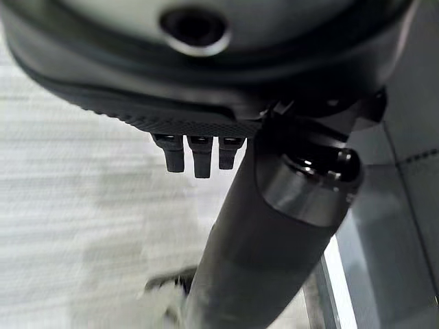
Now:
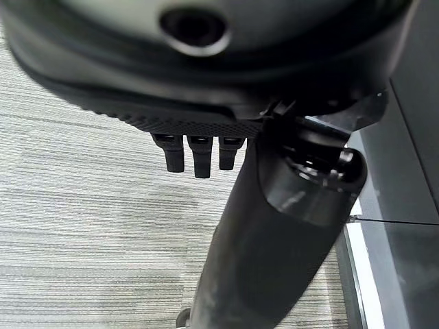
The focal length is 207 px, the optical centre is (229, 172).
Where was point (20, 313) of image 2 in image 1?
out of view
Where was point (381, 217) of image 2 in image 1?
hidden
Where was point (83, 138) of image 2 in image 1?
[8, 125]
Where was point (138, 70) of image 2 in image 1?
on the gripper
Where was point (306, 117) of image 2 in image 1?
on the gripper
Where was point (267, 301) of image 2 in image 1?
on the gripper
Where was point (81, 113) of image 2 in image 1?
[1, 96]
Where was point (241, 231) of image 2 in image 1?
on the gripper
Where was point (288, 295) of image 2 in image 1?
on the gripper
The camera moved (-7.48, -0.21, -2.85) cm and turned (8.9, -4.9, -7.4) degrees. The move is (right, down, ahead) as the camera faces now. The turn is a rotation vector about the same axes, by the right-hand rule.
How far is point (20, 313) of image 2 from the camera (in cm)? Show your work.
Same point in image 1: out of view, so can't triangulate
Estimated depth ≈ 44.9 cm
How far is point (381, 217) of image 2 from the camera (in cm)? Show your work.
Same point in image 1: hidden, so can't triangulate
Estimated depth ≈ 59.5 cm
